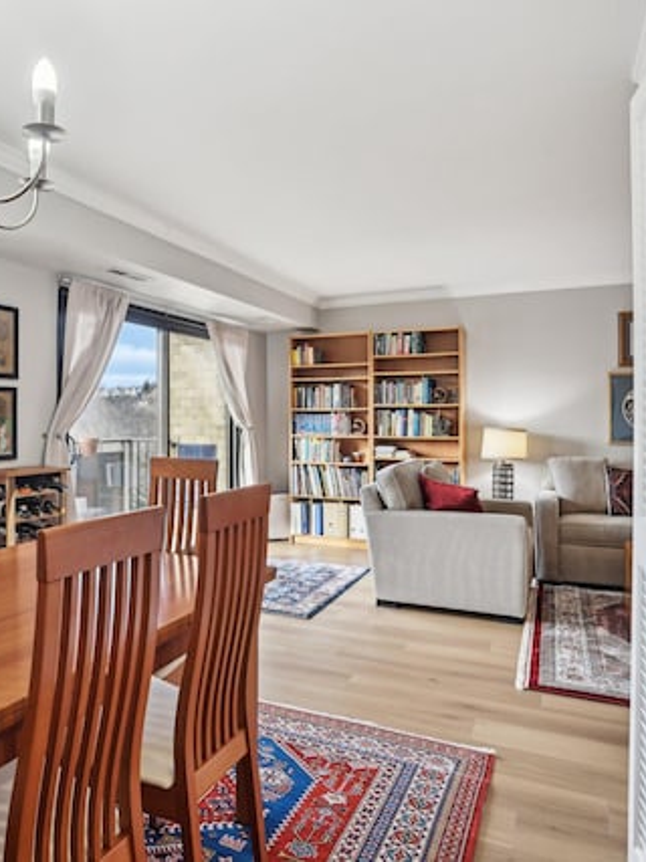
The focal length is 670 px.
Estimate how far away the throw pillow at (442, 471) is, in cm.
524.6
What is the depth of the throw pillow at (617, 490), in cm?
520.7
